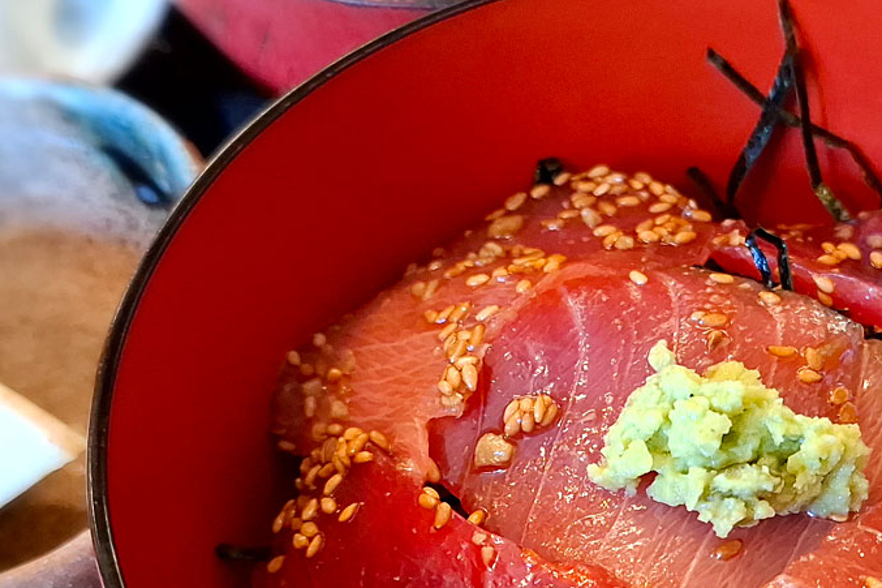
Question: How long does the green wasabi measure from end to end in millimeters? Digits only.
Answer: 26

